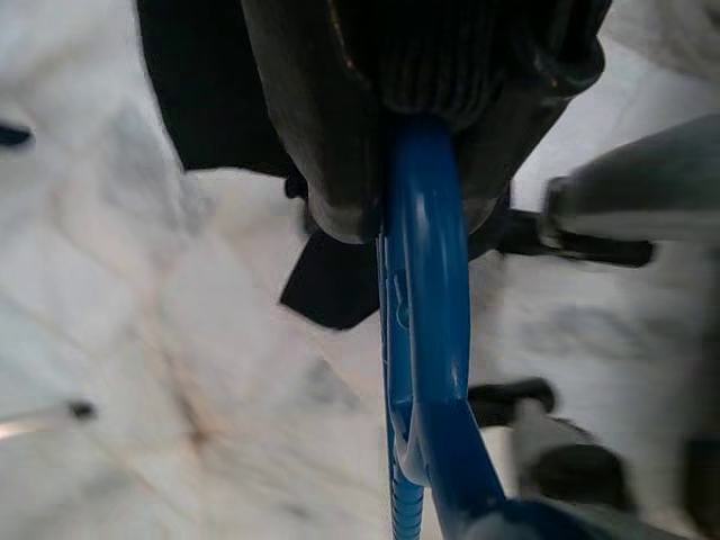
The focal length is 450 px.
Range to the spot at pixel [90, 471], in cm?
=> Maybe 79.3 centimetres.
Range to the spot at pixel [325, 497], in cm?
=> Maybe 76.8 centimetres.
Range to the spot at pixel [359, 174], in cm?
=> Maybe 6.9 centimetres.
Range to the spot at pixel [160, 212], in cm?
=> Maybe 76.3 centimetres.
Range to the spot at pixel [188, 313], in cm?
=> Maybe 76.5 centimetres.
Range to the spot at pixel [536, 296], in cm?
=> Maybe 73.2 centimetres.
